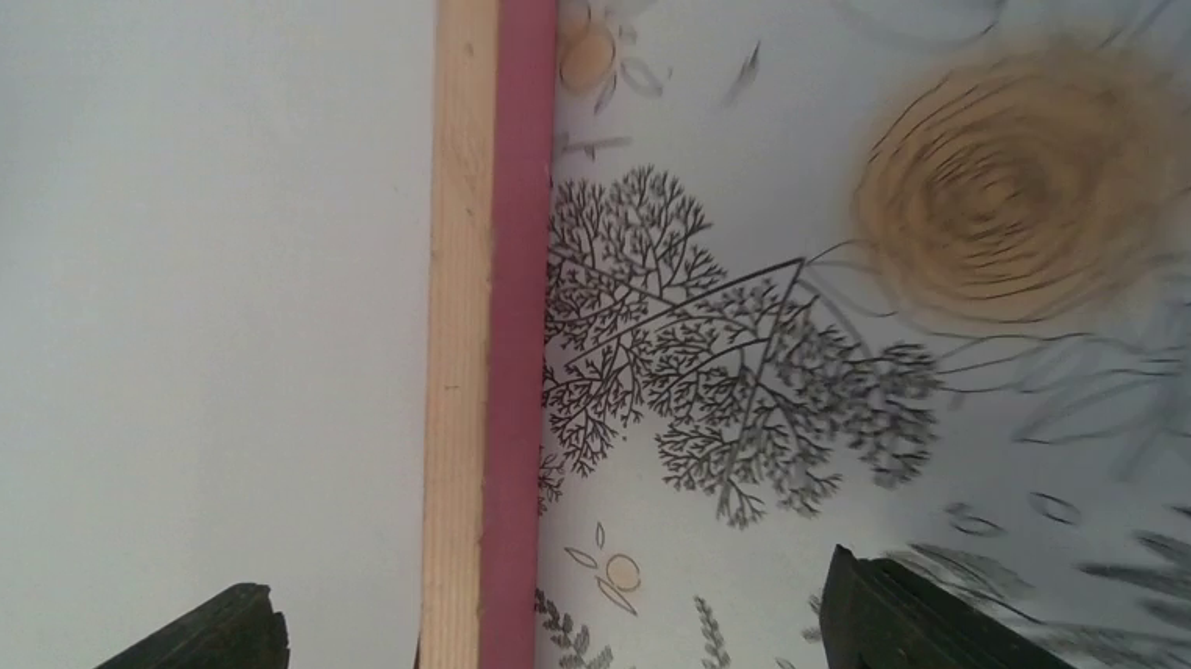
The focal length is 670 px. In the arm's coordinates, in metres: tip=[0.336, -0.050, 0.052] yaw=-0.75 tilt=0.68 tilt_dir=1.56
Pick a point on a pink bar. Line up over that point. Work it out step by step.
Pink bar: at (524, 102)
Spot straight below the gripper: (653, 564)
Error right in the picture ≈ -0.019 m
Error up in the picture ≈ 0.089 m
Picture right, in the arm's axes = (cos(yaw), sin(yaw)) = (cos(-0.75), sin(-0.75)) = (0.732, -0.682)
Picture up, in the arm's axes = (-sin(yaw), cos(yaw)) = (0.682, 0.732)
Move = error right * picture right + error up * picture up = -0.019 * (0.732, -0.682) + 0.089 * (0.682, 0.732) = (0.047, 0.078) m
Goal = tip + move = (0.336, -0.050) + (0.047, 0.078) = (0.383, 0.028) m
Length of the move = sqrt(0.047^2 + 0.078^2) = 0.091 m
Already lined up (within 0.02 m)? 0.091 >= 0.02, so no
